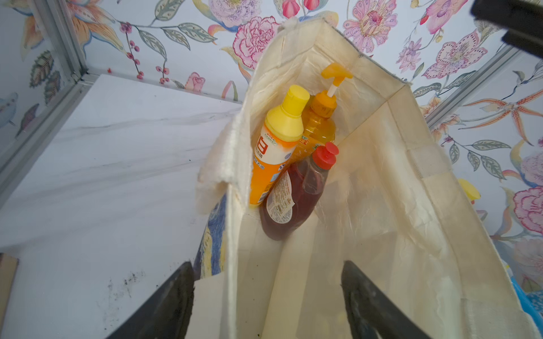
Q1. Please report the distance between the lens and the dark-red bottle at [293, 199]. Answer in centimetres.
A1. Its depth is about 27.1 cm.

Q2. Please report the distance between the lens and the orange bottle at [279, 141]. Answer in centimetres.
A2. Its depth is about 24.4 cm.

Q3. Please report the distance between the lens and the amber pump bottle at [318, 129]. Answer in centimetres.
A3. Its depth is about 28.2 cm.

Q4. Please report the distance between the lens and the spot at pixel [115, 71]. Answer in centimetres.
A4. Its depth is about 49.7 cm.

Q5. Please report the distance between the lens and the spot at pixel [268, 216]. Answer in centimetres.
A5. Its depth is about 32.4 cm.

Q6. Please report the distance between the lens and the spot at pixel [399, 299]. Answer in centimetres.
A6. Its depth is about 19.0 cm.

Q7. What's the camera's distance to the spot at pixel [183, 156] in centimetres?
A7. The depth is 40.7 cm.

